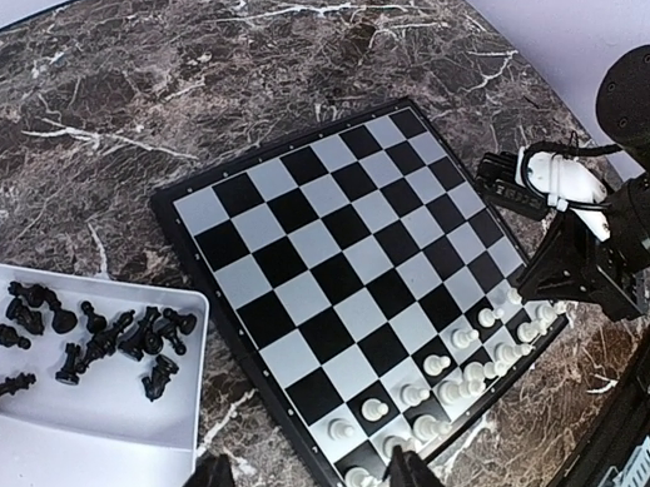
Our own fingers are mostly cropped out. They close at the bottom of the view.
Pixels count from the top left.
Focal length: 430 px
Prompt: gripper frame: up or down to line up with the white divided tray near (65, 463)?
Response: Down.

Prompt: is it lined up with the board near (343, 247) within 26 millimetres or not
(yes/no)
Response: No.

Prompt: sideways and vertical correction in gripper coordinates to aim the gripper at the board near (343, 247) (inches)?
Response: 1.2 inches right, then 2.0 inches down.

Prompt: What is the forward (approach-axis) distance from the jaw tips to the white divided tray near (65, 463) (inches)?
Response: 3.7 inches.

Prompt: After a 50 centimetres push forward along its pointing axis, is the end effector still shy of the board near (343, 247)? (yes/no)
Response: No.

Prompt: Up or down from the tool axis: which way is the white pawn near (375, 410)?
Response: Down.

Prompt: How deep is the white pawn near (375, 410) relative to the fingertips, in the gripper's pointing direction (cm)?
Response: 15.3 centimetres.

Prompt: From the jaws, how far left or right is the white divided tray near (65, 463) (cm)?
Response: 16.5 centimetres left.

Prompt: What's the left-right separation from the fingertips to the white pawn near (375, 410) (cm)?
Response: 4.9 centimetres right.

